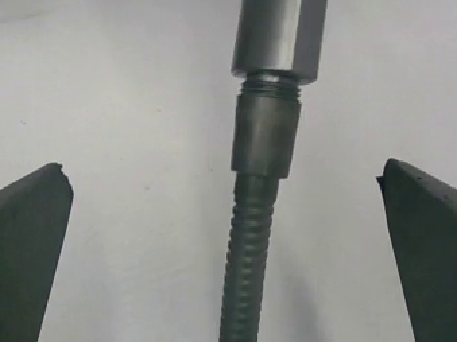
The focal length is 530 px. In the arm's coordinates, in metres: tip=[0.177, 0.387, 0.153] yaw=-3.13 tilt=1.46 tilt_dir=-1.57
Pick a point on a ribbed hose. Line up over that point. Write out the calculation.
Ribbed hose: pixel (255, 193)
Spot straight below the gripper: (227, 217)
Gap right in the picture ≈ 0.010 m
Gap up in the picture ≈ 0.006 m
Picture right, in the arm's axes = (cos(yaw), sin(yaw)) = (cos(-3.13), sin(-3.13)) = (-1.000, -0.012)
Picture up, in the arm's axes = (-sin(yaw), cos(yaw)) = (0.012, -1.000)
Move = gap right × picture right + gap up × picture up = 0.010 × (-1.000, -0.012) + 0.006 × (0.012, -1.000) = (-0.010, -0.006) m
New position = tip + move = (0.177, 0.387) + (-0.010, -0.006) = (0.167, 0.381) m
Length of the move = √((-0.010)² + (-0.006)²) = 0.012 m
Lined up to begin with (within 0.02 m)? 0.012 < 0.02, so yes
